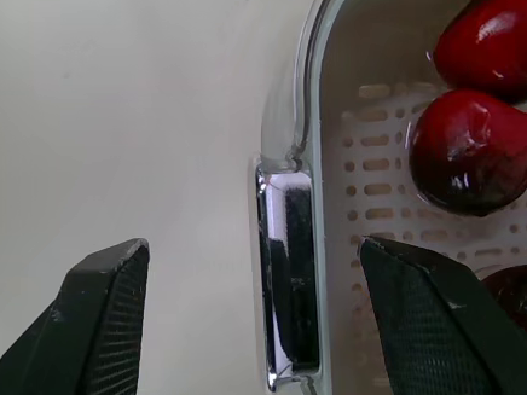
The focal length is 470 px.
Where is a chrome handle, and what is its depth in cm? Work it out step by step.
Position in the image: (281, 201)
Edge pixels: (279, 165), (290, 381)
Size in the image = √((290 - 279)² + (381 - 165)²) = 216 px
True size ≈ 4.5 cm
Depth = focal length · true size / size in the image = 470 · 4.5 / 216 = 9.8 cm
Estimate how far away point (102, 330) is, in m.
0.067
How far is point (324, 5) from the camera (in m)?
0.095
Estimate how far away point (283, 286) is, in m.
0.096
